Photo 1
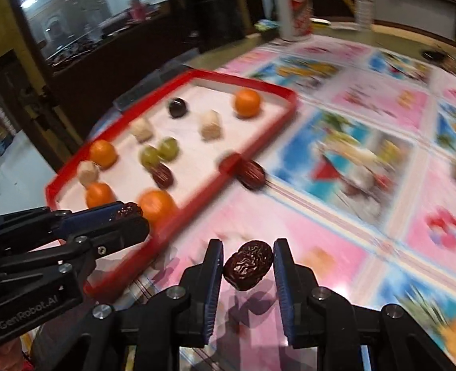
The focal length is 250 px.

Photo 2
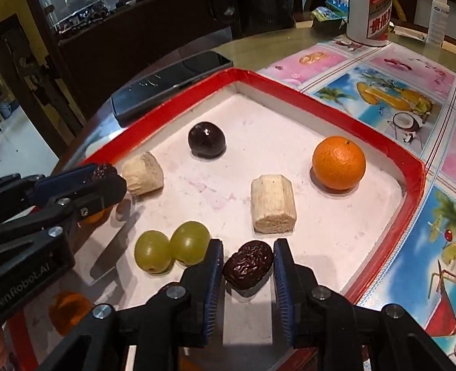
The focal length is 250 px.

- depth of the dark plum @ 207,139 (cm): 18.1
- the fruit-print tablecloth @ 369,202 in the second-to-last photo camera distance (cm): 18.6
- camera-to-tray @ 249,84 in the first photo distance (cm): 30.6
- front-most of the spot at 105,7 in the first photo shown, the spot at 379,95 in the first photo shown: spot at 379,95 in the first photo shown
